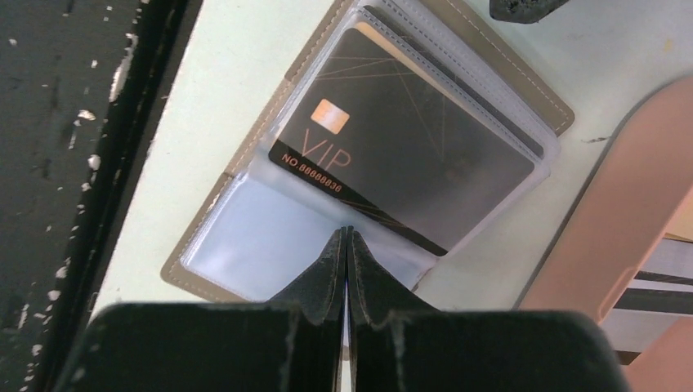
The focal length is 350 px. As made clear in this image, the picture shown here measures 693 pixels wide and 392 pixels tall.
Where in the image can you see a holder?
(274, 224)

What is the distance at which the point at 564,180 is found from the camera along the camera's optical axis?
0.538ft

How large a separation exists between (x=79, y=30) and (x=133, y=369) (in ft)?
0.421

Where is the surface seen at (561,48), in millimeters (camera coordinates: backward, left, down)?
(-138, -84, -59)

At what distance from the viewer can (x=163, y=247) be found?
0.150 m

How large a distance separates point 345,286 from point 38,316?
15.1cm

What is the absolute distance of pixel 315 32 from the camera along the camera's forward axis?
124 millimetres

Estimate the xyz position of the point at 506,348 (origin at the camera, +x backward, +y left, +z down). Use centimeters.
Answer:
(-3.0, -1.4, 1.3)

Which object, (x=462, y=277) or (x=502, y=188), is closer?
(x=502, y=188)

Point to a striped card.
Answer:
[654,298]

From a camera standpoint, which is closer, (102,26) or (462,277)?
(102,26)

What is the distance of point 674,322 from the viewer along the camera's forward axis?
19.3cm

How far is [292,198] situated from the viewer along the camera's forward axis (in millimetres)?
141

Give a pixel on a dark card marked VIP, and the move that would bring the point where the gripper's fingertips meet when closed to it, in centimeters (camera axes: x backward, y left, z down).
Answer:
[409, 159], offset (2.3, -2.3, -3.0)

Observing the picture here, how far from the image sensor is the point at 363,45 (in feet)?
0.352

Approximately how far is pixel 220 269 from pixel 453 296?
0.117m

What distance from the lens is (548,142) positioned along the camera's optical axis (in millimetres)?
135

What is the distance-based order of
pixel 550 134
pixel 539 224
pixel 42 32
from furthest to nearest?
1. pixel 539 224
2. pixel 550 134
3. pixel 42 32

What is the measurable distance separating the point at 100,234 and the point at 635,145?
0.728 feet

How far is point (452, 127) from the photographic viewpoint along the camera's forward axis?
121 millimetres
